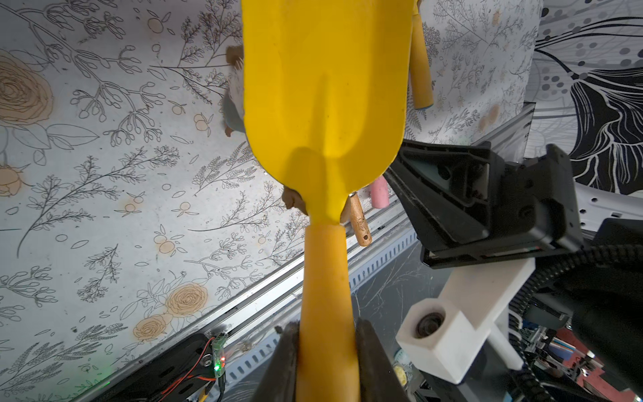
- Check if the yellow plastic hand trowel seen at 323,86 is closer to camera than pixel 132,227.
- Yes
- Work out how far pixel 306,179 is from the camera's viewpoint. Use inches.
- About 3.9 inches
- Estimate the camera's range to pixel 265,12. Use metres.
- About 0.091 metres
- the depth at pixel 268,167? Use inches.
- About 3.8 inches
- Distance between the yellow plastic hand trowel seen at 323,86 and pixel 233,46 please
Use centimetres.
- About 14.7 centimetres
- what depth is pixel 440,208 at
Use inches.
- About 5.6 inches
